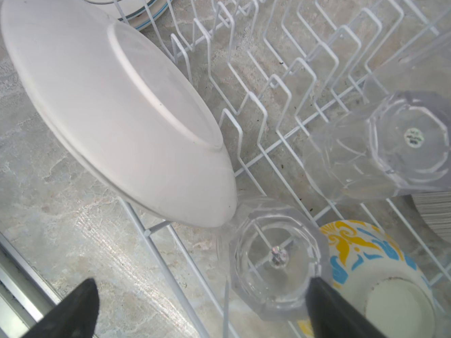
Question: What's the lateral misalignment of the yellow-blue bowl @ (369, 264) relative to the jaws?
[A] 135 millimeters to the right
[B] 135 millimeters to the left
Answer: A

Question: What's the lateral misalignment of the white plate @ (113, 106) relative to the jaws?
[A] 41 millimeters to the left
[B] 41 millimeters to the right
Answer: A

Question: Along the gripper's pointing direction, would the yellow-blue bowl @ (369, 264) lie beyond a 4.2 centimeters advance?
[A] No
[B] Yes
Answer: B

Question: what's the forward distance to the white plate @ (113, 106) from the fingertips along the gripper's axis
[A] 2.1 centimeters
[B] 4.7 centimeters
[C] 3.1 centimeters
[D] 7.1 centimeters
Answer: B

